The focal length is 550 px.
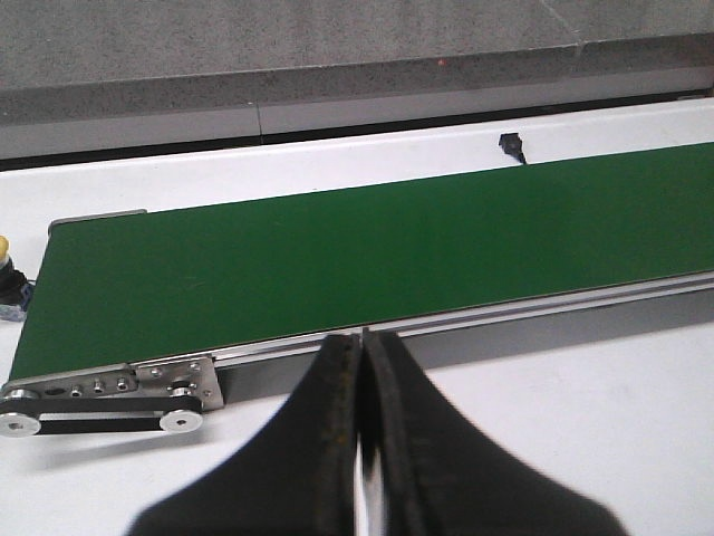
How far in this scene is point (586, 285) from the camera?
0.40m

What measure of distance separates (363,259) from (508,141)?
299 mm

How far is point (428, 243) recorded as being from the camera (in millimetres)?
434

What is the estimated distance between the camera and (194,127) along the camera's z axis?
2.042ft

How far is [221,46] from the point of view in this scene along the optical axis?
0.61 meters

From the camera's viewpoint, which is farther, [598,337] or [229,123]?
[229,123]

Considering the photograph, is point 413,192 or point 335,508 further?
point 413,192

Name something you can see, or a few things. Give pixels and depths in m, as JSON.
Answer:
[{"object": "yellow-capped button", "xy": [9, 275], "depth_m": 0.445}]

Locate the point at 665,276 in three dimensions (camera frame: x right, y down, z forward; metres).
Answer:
(0.228, 0.025, 0.409)

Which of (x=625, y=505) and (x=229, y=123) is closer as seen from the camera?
(x=625, y=505)

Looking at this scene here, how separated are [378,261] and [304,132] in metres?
0.29

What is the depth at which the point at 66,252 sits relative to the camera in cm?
42.9

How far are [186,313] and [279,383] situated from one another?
0.306 ft

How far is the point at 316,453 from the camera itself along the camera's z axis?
0.235ft

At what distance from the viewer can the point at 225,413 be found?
40.9 cm

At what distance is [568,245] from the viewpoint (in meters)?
0.43

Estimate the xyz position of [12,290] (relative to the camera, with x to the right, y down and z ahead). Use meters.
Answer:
(-0.281, 0.039, 0.450)

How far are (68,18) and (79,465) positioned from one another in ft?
1.76
